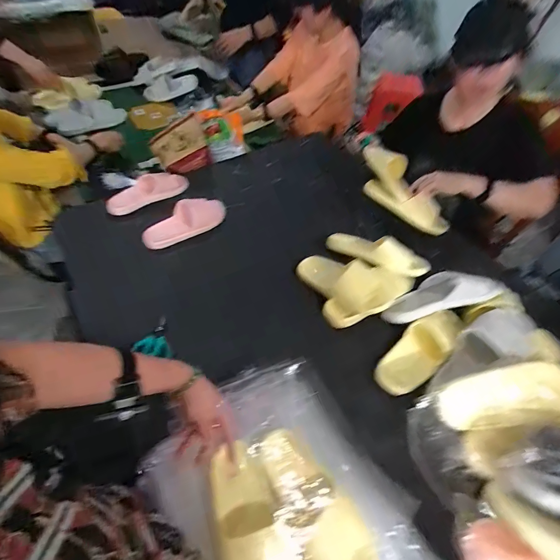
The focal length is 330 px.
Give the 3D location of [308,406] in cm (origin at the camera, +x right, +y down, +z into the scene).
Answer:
(5.6, 24.8, 65.2)

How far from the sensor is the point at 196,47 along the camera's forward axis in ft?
6.476

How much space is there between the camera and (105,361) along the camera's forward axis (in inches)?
16.12

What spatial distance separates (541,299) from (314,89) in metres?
1.110

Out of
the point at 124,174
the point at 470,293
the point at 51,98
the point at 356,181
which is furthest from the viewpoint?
the point at 51,98

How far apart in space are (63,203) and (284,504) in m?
1.238

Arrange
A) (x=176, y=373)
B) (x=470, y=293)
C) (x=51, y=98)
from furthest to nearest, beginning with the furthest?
(x=51, y=98) > (x=470, y=293) > (x=176, y=373)

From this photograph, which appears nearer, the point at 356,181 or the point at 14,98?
the point at 356,181

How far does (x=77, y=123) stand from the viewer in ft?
4.459

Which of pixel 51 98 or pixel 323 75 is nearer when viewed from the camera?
pixel 323 75

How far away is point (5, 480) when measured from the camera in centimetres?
21.7

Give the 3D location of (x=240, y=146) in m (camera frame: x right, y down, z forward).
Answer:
(-0.144, -0.481, 1.195)

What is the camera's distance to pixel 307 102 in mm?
1406

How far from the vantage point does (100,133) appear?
48.41 inches

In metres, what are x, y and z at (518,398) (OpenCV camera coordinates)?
(0.407, 0.202, 0.569)

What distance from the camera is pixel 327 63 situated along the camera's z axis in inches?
50.62

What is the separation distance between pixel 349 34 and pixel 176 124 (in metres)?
0.776

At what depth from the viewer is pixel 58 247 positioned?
1159 mm

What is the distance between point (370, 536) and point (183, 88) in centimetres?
182.0

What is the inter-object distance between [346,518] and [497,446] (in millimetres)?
280

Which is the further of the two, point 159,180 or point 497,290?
point 159,180

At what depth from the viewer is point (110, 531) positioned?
0.255 m

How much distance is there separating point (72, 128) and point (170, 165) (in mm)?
591
